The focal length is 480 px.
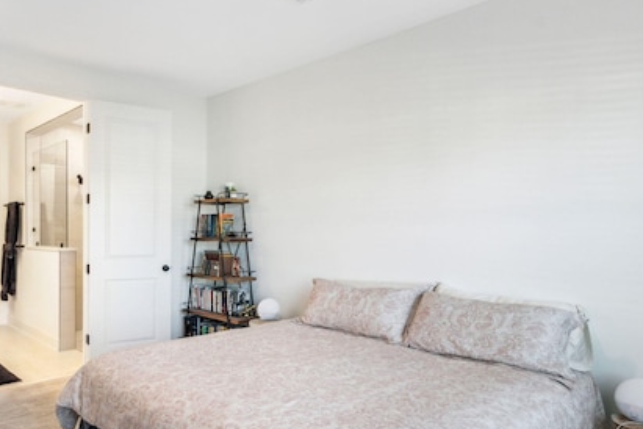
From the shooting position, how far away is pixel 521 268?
284cm

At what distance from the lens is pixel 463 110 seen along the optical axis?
3.11 metres

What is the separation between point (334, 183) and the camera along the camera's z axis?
3.77m

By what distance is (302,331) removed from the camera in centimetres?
306

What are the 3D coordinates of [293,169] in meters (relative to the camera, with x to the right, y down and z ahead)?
(-0.26, -0.37, 4.08)

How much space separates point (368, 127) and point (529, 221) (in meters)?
1.29

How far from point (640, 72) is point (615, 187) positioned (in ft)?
1.82

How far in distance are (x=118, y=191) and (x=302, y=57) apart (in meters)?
1.91

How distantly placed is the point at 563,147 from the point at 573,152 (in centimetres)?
5

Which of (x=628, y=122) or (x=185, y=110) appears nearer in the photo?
(x=628, y=122)

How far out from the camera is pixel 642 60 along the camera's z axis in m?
2.56

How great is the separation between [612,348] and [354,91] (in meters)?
2.28

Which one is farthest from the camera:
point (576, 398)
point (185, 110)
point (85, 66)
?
point (185, 110)

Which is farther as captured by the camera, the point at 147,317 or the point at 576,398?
the point at 147,317

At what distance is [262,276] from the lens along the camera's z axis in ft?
14.1

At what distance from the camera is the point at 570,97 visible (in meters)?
2.74

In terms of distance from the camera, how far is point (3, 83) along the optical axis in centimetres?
333

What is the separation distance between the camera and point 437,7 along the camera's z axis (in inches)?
121

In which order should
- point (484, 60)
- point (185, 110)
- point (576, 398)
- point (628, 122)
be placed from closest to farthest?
1. point (576, 398)
2. point (628, 122)
3. point (484, 60)
4. point (185, 110)

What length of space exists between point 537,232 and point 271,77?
2.56 meters

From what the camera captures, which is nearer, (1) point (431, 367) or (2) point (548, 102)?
(1) point (431, 367)

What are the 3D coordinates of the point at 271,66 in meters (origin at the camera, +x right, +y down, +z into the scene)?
(-0.44, -1.23, 4.04)

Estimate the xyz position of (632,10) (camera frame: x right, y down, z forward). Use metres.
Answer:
(1.49, -0.99, 2.59)
